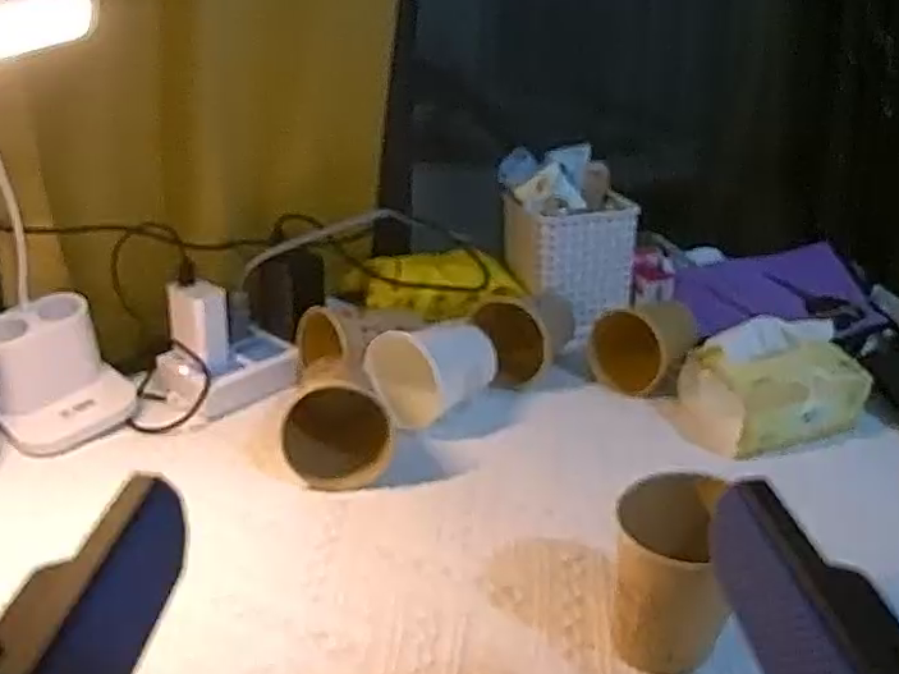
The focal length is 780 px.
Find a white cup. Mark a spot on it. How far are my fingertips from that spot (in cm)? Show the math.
Where the fingertips would meet: at (438, 489), depth ≈ 13.1 cm
White cup: at (422, 372), depth ≈ 52.3 cm
Ahead = object depth - fingertip depth = 52.3 - 13.1 = 39.2 cm
Right of the fingertips ≈ -1.1 cm
Down from the fingertips ≈ 2.3 cm
Distance = sqrt(ahead^2 + right^2 + down^2) = sqrt(39.2^2 + (-1.1)^2 + 2.3^2) = 39.3 cm
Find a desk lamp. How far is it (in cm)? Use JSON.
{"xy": [53, 389], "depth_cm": 51.4}
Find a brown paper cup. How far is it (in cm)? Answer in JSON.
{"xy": [672, 609], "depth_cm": 31.0}
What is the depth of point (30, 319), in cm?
50.9
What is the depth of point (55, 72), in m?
0.48
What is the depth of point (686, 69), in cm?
103.5
